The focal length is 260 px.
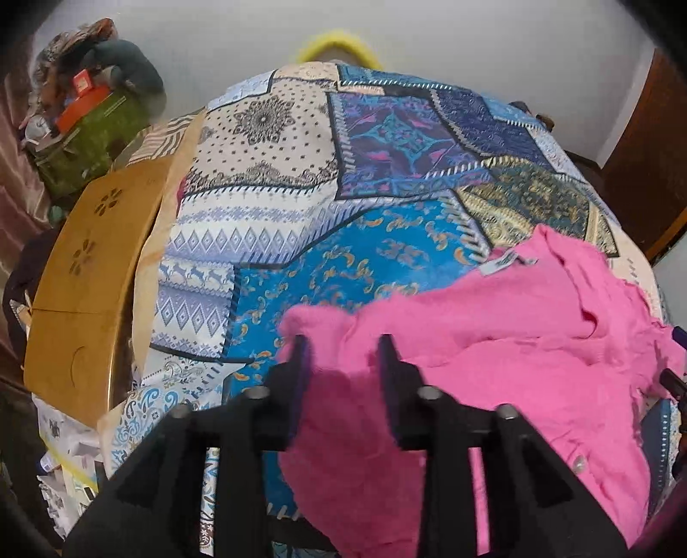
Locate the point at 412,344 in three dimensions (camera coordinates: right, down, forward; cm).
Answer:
(3.2, 3.2, 12.0)

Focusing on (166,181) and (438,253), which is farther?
(166,181)

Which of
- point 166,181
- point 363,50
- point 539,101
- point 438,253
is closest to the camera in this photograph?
point 438,253

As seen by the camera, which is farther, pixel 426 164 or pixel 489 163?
pixel 426 164

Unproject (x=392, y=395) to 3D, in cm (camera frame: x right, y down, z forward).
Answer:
(1.5, 3.7, 7.5)

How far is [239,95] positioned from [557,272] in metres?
0.514

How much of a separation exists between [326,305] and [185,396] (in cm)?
14.5

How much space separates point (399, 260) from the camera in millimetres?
196

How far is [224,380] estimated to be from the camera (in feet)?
0.604

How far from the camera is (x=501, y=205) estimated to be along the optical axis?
0.721 ft

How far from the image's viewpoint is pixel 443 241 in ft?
0.636

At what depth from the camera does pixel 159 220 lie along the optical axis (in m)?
0.309

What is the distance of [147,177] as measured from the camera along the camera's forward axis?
37.7 cm

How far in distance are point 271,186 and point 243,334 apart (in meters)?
0.191

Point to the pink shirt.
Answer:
[494, 344]

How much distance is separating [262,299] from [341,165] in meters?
0.207

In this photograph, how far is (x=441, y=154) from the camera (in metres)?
0.329

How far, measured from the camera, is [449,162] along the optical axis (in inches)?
12.29
